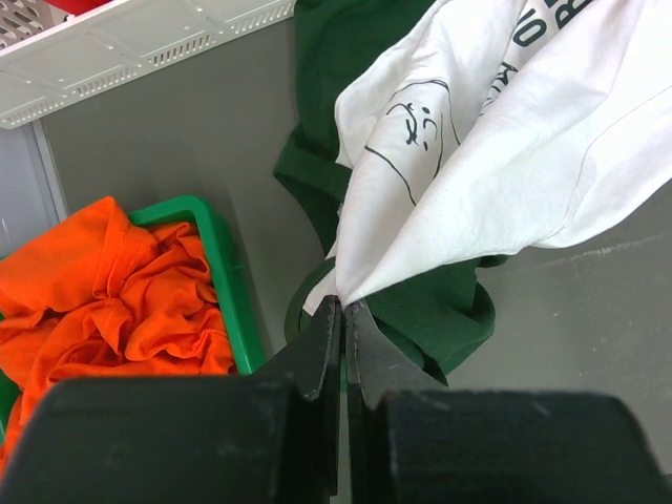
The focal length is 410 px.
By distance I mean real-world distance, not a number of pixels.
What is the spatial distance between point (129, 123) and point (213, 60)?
10.0 centimetres

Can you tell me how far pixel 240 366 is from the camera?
1.000ft

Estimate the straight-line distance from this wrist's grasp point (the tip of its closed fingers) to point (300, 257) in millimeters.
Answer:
214

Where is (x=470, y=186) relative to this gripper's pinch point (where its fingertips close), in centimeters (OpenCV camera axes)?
(5.6, -4.8, 3.2)

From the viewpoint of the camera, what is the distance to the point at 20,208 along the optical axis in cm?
40.9

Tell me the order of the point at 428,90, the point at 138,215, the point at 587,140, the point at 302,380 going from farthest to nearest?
the point at 138,215
the point at 587,140
the point at 428,90
the point at 302,380

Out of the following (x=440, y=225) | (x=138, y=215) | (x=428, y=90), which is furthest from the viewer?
(x=138, y=215)

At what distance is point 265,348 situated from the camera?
369 millimetres

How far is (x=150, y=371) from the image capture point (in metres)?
0.30

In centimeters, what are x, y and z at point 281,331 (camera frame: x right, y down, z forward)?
(-5.3, 7.0, 36.6)

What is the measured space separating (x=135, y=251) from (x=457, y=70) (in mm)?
265

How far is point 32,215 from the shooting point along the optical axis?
0.41 meters

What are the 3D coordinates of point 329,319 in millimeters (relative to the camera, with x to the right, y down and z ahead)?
(-3, 19, 115)

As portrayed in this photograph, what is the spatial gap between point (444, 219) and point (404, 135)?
59 mm

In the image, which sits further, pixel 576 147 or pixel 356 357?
pixel 576 147

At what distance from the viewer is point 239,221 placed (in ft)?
1.21

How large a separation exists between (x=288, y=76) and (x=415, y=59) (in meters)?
0.12

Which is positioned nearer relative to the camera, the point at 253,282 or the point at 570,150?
the point at 570,150

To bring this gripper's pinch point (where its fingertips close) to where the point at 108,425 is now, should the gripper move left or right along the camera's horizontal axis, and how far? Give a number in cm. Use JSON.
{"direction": "left", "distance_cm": 1.9}

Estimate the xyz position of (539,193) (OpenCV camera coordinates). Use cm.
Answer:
(11.2, -3.3, 23.0)

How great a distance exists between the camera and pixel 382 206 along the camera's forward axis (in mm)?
172

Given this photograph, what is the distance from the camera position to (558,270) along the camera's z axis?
0.33m

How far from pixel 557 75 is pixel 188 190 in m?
0.30

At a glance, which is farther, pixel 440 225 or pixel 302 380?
pixel 440 225

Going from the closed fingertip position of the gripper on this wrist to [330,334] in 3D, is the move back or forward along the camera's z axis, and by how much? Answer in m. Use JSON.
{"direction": "back", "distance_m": 0.046}

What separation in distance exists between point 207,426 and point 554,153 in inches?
10.11

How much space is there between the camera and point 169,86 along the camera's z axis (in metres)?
0.37
